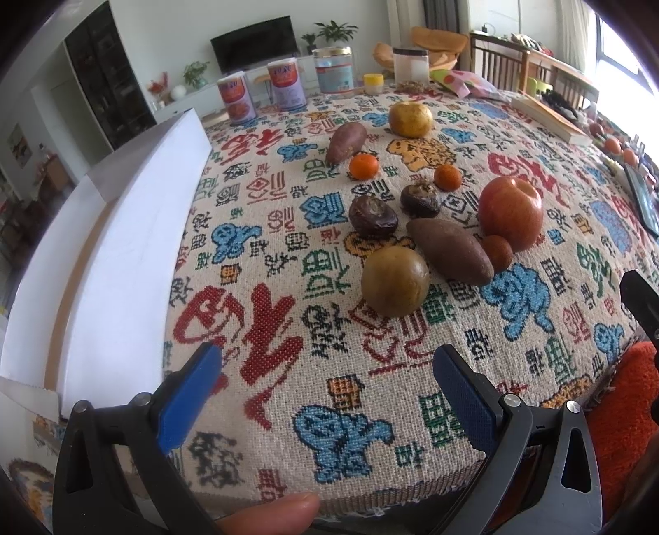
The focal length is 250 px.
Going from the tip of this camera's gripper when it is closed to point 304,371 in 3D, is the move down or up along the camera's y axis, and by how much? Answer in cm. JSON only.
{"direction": "down", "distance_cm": 3.4}

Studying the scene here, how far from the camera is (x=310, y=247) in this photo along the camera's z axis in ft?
0.754

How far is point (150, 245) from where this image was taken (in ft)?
0.680

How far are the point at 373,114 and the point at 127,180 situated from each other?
0.511m

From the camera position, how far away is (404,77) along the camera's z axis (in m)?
0.442

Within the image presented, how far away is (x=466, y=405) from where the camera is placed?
0.075m

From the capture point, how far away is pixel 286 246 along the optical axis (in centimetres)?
23.5

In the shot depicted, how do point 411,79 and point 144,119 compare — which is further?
point 144,119

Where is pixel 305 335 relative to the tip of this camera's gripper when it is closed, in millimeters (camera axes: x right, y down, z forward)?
(-15, 11, 51)

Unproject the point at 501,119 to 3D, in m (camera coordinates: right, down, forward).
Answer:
(0.352, -0.309, 0.352)

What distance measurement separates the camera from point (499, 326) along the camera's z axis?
0.156 metres

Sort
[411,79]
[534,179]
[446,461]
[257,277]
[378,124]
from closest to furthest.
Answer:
[446,461] → [257,277] → [534,179] → [378,124] → [411,79]

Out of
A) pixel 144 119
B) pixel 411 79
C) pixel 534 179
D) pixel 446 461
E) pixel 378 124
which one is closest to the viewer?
pixel 446 461

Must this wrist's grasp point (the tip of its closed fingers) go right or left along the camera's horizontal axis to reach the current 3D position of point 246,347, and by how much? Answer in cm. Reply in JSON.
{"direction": "left", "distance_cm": 6.1}

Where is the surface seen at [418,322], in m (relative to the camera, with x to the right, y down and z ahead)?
(0.066, 0.036, 0.173)

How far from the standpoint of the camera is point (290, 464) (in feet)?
0.423

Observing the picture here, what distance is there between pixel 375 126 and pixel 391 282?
1.055 feet

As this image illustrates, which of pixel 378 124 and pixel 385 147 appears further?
pixel 378 124

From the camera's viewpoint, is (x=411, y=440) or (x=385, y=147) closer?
(x=411, y=440)

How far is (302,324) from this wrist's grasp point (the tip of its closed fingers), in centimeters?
6.0

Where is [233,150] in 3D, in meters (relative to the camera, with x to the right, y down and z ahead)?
(-0.163, -0.215, 0.390)

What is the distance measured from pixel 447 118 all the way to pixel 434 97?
0.141 m

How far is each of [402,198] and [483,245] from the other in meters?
0.089

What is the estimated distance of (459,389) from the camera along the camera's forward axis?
0.083m

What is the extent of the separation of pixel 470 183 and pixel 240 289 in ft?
0.901

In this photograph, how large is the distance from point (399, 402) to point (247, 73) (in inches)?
115.43

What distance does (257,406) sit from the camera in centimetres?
15.5
